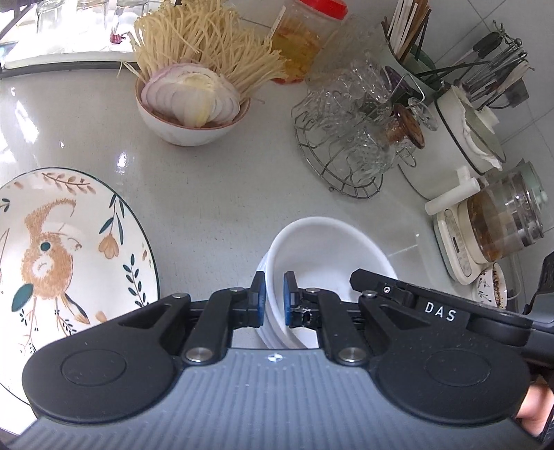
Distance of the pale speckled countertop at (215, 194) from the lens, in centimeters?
26.4 cm

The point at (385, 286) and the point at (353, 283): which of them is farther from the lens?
the point at (353, 283)

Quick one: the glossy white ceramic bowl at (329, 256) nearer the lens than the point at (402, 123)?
yes

